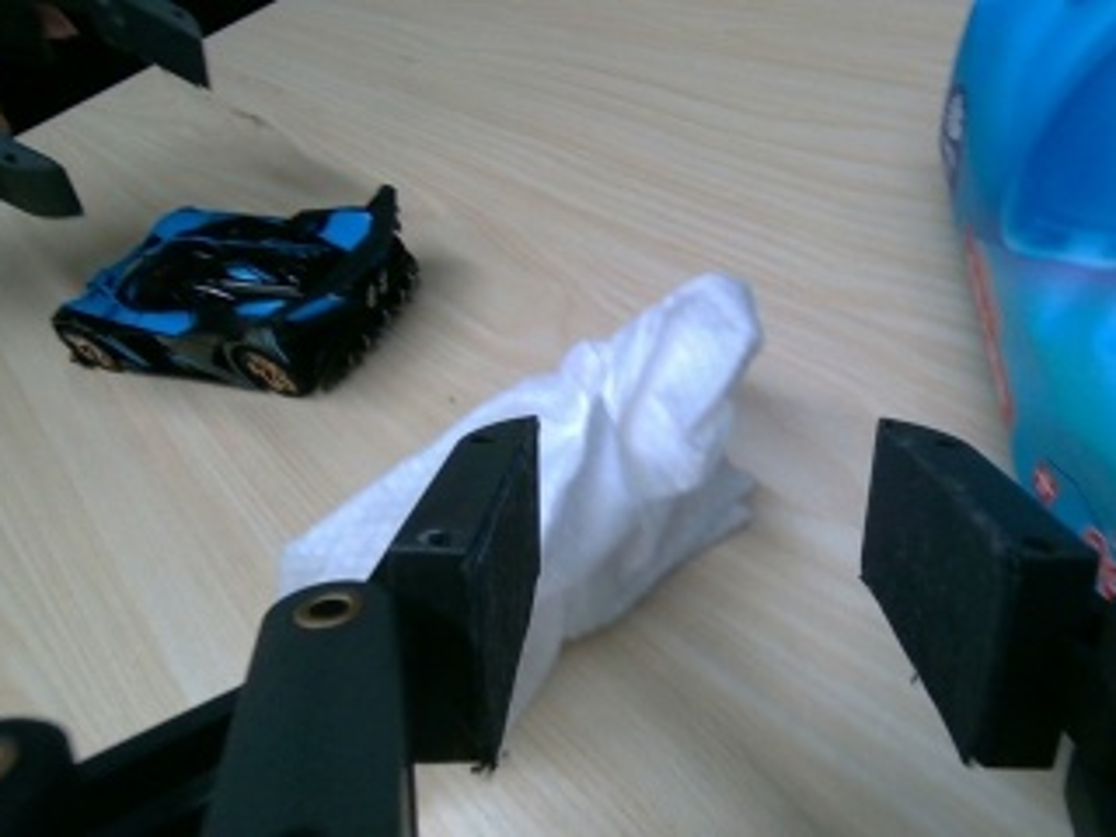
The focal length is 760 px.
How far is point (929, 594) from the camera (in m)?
0.086
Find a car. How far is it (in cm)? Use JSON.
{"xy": [249, 301], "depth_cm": 23.4}
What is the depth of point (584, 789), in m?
0.142
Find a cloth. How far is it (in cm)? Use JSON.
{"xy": [643, 489], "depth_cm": 15.1}
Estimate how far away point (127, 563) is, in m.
0.209
